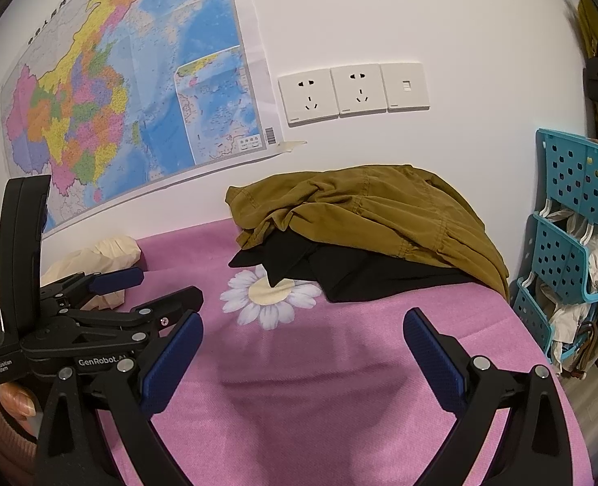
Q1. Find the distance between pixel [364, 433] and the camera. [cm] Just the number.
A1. 11.6

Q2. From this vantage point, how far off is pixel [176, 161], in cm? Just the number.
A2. 37.2

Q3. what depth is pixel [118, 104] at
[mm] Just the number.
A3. 317

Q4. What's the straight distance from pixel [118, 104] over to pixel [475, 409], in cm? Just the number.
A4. 56.0

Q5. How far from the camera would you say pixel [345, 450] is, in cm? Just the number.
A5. 10.8

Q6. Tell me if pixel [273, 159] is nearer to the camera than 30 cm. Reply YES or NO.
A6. NO.

